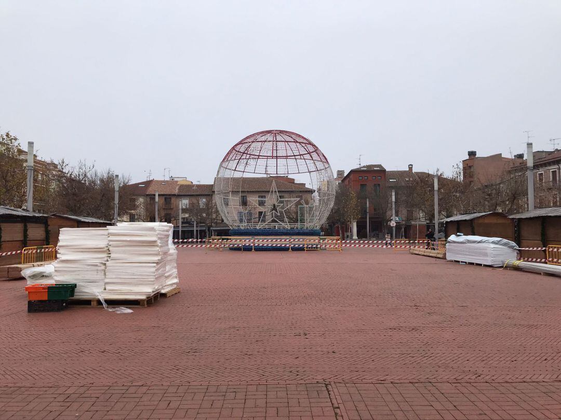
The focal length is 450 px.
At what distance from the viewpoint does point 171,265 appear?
11250 mm

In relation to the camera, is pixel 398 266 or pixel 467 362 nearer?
pixel 467 362

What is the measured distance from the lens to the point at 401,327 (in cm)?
761

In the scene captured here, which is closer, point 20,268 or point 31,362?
point 31,362

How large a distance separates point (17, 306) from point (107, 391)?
252 inches

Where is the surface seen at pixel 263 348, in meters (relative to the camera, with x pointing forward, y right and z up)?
(6.35, -0.24, -1.95)

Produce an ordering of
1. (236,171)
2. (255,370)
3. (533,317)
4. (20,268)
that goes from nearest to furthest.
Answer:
(255,370), (533,317), (20,268), (236,171)

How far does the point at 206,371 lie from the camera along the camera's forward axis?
17.5 feet

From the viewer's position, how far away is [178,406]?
430 centimetres

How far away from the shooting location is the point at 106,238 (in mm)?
9766

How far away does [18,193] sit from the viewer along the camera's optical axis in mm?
31812

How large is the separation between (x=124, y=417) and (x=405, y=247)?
36050 mm

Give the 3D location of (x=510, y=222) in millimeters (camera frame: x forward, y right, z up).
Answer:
(21266, 10863, -589)

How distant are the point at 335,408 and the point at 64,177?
128ft

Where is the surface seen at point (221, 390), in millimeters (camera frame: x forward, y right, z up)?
(4734, -620, -1897)

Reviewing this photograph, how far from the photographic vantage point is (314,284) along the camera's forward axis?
13094 millimetres

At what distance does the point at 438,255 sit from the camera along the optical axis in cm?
2461

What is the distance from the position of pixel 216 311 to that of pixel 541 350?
5.64 m

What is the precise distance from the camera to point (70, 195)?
38.3 meters

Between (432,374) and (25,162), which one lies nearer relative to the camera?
(432,374)

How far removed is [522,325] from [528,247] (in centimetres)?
1372

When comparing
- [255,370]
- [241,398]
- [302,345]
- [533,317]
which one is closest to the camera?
[241,398]

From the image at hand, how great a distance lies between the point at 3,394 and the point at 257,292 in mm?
7216
